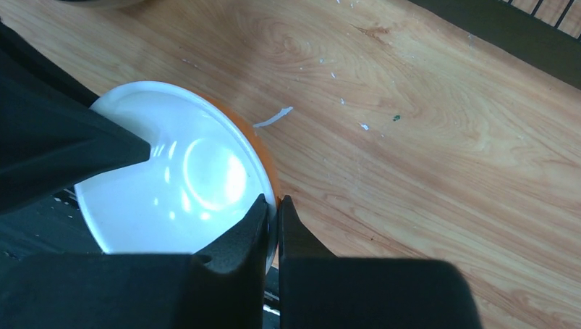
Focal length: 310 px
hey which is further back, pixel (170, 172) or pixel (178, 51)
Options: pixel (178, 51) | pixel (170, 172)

pixel (178, 51)

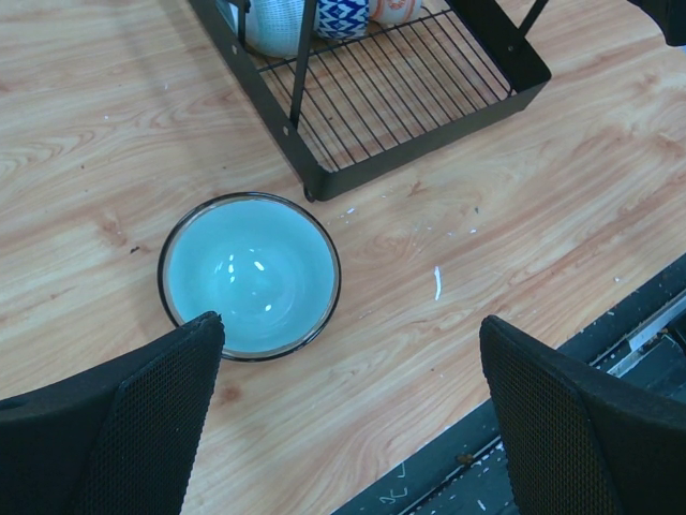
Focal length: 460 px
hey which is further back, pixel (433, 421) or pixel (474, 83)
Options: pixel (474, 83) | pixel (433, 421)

pixel (474, 83)

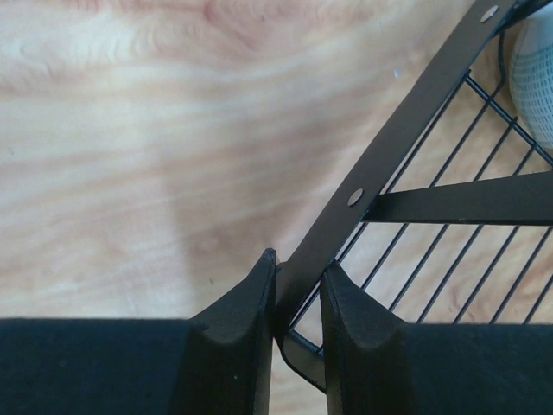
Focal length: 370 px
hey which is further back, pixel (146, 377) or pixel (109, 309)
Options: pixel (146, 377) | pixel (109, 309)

pixel (109, 309)

